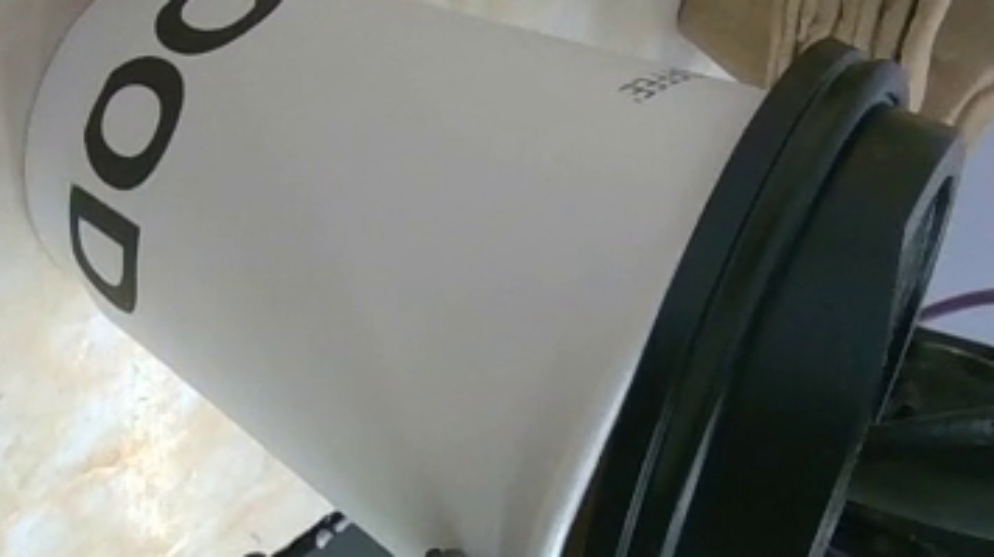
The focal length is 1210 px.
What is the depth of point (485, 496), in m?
0.135
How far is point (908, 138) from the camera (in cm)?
13.1
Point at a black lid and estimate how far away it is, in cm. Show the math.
Position in the image: (813, 247)
Opposite edges: (648, 342), (872, 422)
Apparent size = sqrt((872 - 648)^2 + (422 - 342)^2) = 238 px
Physical size: about 2.4 cm
Depth = focal length * physical size / apparent size = 1210 * 2.4 / 238 = 12.2 cm
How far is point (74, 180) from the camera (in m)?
0.183
